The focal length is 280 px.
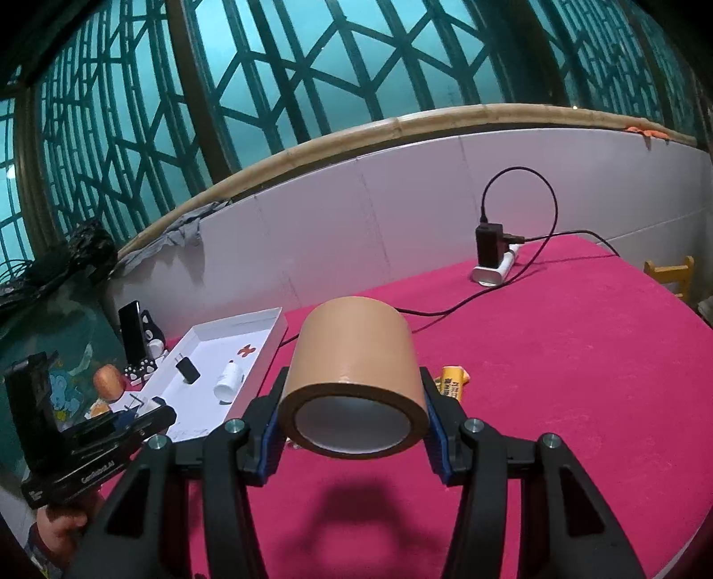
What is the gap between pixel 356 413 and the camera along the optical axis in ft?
0.327

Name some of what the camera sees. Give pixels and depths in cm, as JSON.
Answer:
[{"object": "brown tape roll", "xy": [354, 356], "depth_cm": 8.2}, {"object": "tray", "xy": [272, 345], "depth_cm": 43.0}]

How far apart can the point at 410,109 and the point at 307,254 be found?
0.465 m

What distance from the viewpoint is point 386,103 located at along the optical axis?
1.850 ft

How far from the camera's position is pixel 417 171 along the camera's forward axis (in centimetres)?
44.1

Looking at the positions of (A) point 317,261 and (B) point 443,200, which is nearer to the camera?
(B) point 443,200

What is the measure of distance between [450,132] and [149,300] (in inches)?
31.12

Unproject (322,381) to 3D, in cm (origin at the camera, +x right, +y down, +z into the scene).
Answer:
(-0.9, 2.3, 7.5)

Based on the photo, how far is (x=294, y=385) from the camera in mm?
79

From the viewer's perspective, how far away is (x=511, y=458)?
0.207ft

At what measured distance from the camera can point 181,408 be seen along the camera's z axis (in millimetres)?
370

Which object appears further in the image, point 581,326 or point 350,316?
point 581,326

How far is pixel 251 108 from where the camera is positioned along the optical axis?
563 millimetres

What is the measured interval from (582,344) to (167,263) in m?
0.765

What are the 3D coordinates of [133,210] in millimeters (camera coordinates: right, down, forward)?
(-732, -300, 657)

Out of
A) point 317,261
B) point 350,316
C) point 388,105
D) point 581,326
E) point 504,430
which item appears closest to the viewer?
point 350,316

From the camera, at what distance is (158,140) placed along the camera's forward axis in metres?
0.564

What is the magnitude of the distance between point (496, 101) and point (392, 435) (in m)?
0.841
